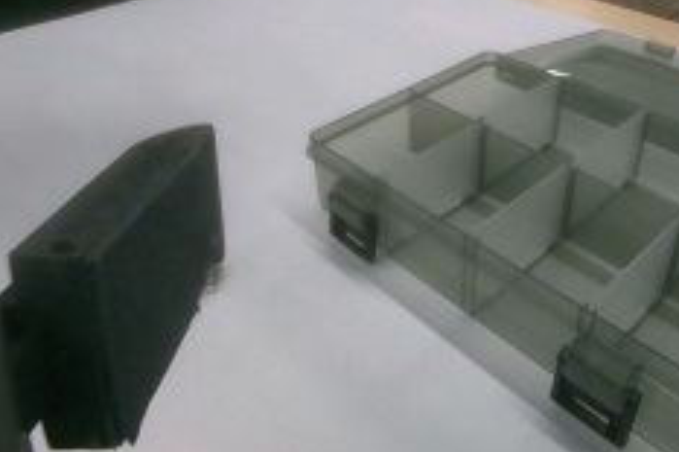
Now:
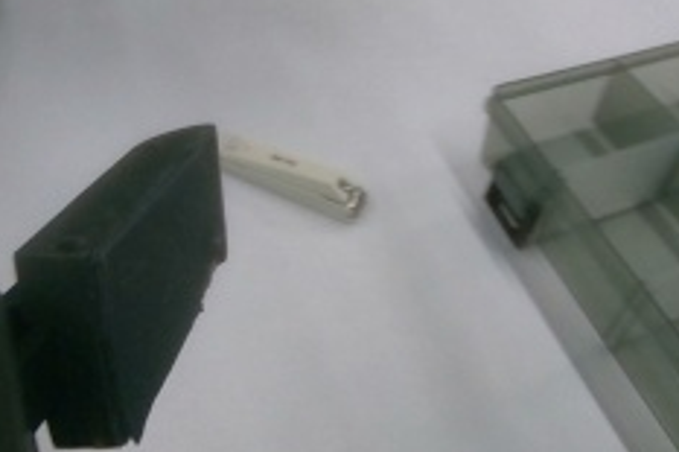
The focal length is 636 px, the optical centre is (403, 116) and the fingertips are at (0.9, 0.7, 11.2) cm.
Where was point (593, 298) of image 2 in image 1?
[443, 278]
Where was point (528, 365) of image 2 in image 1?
[405, 351]
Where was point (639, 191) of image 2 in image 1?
[461, 187]
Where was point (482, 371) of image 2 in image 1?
[366, 370]
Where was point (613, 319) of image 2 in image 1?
[461, 284]
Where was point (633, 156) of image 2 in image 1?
[439, 151]
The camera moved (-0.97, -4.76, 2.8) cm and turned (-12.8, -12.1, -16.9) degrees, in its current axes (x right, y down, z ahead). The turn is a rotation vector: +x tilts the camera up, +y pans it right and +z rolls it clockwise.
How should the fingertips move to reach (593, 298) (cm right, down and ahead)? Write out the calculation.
Same point in image 1: (443, 278)
Lens distortion: small
Without the rotation = (443, 278) rotated by (12.8, 12.1, 16.9) degrees = (548, 161)
Disparity in y = 161 - 298 = -137 px
Pixels from centre = 161 - 116 = 45 px
Depth = (focal length · move down - pixels from centre · move ahead) / disparity = (636 · (-4.76) - 45 · 2.8) / (-137) = (-3027.36 - 126) / (-137) = -3153.36 / (-137) = 23.0 cm
Right of the camera = (x - centre x) · depth / focal length = (593 - 403) · 23.0 / 636 = 6.9 cm
Down from the camera = (y - centre y) · depth / focal length = (298 - 116) · 23.0 / 636 = 6.6 cm
Offset = (right, down, depth) - fingertips = (6.9, 6.6, 23.0) - (0.9, 0.7, 11.2) = (6.0, 5.9, 11.8) cm
Between the fingers? no
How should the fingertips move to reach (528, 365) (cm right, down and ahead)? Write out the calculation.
Same point in image 1: (405, 351)
Lens distortion: small
Without the rotation = (405, 351) rotated by (12.8, 12.1, 16.9) degrees = (490, 213)
Disparity in y = 213 - 365 = -152 px
Pixels from centre = 213 - 116 = 97 px
Depth = (focal length · move down - pixels from centre · move ahead) / disparity = (636 · (-4.76) - 97 · 2.8) / (-152) = (-3027.36 - 271.6) / (-152) = -3298.96 / (-152) = 21.7 cm
Right of the camera = (x - centre x) · depth / focal length = (528 - 403) · 21.7 / 636 = 4.3 cm
Down from the camera = (y - centre y) · depth / focal length = (365 - 116) · 21.7 / 636 = 8.5 cm
Offset = (right, down, depth) - fingertips = (4.3, 8.5, 21.7) - (0.9, 0.7, 11.2) = (3.4, 7.8, 10.5) cm
Between the fingers? no
